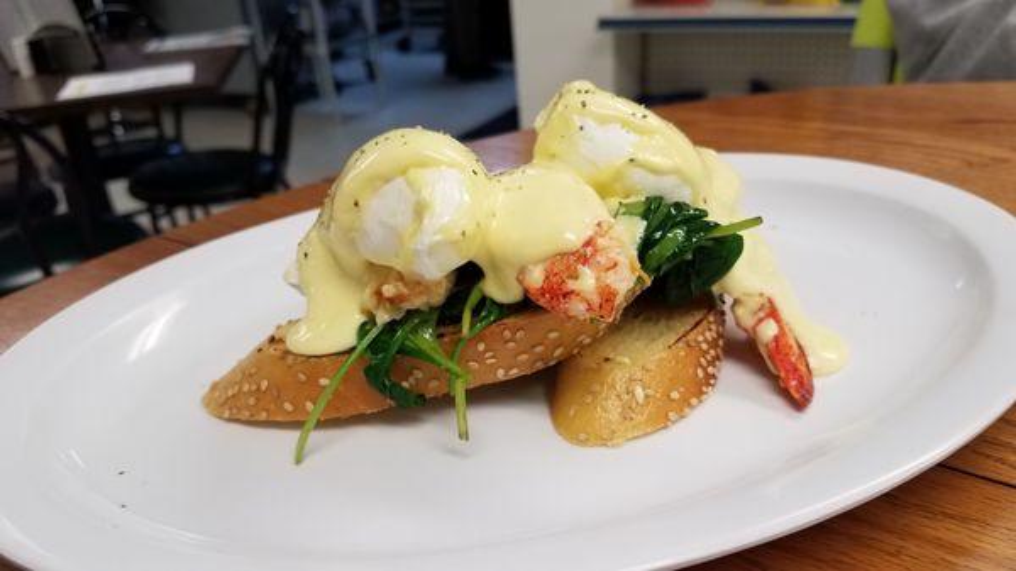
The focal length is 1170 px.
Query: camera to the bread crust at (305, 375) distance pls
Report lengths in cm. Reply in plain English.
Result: That's 33.7 centimeters.
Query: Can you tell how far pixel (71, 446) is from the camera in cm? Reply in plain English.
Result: About 32.9 centimeters from the camera.
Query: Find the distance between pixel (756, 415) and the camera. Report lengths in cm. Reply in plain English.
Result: I'd say 31.8 centimeters.
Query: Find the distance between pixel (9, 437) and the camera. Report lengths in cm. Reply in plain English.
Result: About 32.0 centimeters.
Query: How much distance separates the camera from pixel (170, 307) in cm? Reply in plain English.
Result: The camera is 39.8 centimeters from pixel (170, 307).
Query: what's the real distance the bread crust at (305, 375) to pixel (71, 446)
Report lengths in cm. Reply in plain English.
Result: About 6.8 centimeters.
